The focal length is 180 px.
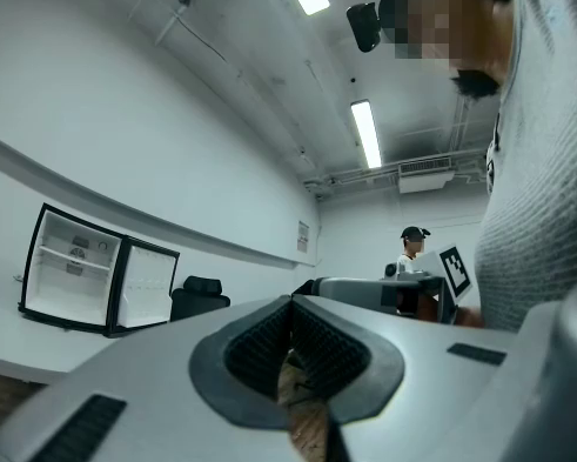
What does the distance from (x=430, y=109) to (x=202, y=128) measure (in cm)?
308.1

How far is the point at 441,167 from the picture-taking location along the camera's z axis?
2.296 meters

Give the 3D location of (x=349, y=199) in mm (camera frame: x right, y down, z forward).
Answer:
(1379, -698, 3830)

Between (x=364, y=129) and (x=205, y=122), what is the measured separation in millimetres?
1830

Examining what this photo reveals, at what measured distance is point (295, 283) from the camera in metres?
3.252

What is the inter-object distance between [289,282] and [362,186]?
2.591m

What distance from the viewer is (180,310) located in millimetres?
1380

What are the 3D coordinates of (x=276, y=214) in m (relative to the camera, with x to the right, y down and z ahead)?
(-0.181, -0.251, 2.707)

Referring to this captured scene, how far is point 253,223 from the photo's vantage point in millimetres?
2270

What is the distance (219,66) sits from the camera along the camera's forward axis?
138.5cm

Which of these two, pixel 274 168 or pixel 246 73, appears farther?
pixel 274 168

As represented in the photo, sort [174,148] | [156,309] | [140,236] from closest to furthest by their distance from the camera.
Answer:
1. [156,309]
2. [140,236]
3. [174,148]

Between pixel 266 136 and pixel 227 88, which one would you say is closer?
pixel 227 88

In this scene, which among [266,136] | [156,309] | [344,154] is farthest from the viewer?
[344,154]

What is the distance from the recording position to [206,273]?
1.761 metres

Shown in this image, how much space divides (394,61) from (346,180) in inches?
87.72

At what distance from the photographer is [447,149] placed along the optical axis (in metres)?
2.454

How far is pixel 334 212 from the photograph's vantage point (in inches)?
154.77

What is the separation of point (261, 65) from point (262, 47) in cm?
22.0

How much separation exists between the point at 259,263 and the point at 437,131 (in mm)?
3542

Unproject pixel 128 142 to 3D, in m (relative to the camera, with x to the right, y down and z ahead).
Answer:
(-1.277, -0.660, 1.015)

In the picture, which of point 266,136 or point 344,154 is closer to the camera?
point 266,136

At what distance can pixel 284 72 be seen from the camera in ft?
5.290
